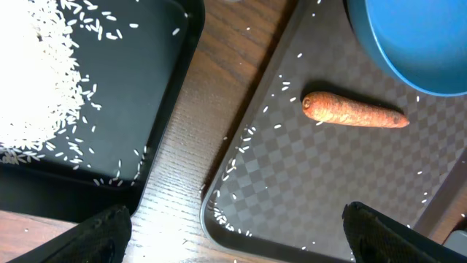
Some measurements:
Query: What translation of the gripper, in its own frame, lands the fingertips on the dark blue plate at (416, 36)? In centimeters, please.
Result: The gripper should go 17.8 centimeters to the right, 5.5 centimeters up and 17.7 centimeters forward.
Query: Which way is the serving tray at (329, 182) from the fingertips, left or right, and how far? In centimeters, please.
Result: That's 10.4 centimeters to the right.
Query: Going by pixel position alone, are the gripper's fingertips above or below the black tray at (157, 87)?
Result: In the image, the gripper's fingertips are below the black tray at (157, 87).
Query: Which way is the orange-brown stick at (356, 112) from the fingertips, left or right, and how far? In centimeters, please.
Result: That's 11.1 centimeters to the right.
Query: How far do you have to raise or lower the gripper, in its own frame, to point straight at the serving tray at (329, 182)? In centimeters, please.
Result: The gripper's vertical error to the serving tray at (329, 182), expressed in its own frame, is 9.1 centimeters down.
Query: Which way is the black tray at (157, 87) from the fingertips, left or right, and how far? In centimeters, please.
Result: That's 6.3 centimeters to the left.
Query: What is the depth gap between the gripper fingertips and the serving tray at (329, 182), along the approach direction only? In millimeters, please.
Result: About 138 millimeters.
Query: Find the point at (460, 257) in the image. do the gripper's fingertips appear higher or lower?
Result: The gripper's fingertips are higher in the image.
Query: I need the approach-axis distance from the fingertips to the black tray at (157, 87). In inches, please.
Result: Roughly 4.7 inches.
